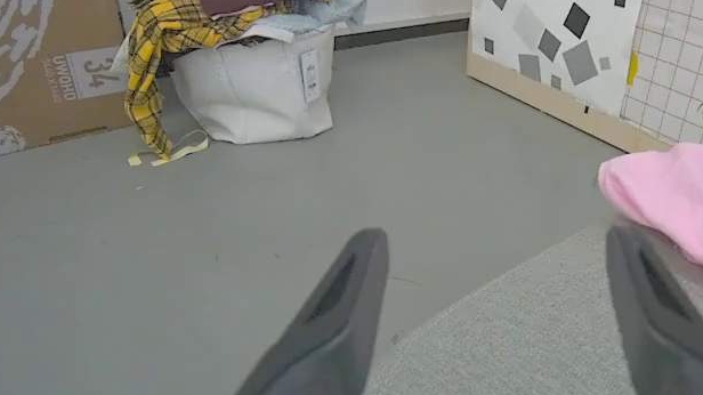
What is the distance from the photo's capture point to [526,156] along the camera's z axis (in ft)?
4.169

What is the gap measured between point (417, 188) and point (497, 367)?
35.00 inches

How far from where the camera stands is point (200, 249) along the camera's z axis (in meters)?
1.058

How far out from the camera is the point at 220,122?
4.481ft

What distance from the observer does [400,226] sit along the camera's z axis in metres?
1.070

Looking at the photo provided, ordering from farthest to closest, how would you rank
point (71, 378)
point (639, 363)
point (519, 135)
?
point (519, 135), point (71, 378), point (639, 363)

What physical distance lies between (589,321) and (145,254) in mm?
890

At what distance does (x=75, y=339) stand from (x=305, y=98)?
66.1 centimetres

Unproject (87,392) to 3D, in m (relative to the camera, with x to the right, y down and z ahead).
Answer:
(-0.339, 0.255, 0.806)

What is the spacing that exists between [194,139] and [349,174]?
1.288 ft

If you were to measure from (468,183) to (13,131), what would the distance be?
3.261 ft

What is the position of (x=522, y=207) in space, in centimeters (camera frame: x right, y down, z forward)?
(34.2, 1.8, 109.6)

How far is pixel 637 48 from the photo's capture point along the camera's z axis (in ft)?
3.675

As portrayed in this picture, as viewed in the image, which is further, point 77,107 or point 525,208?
point 77,107

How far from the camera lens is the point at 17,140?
139.4cm

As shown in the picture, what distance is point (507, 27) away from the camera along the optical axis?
145.0cm

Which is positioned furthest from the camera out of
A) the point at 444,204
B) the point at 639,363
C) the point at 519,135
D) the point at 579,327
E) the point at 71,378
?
the point at 519,135

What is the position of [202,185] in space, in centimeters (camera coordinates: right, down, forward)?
(-30.0, -2.6, 124.9)

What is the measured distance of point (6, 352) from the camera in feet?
2.898

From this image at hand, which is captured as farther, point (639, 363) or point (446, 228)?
point (446, 228)

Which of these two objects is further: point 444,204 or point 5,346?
point 444,204

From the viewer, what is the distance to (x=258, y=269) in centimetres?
99.3

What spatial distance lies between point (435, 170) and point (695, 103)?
570mm
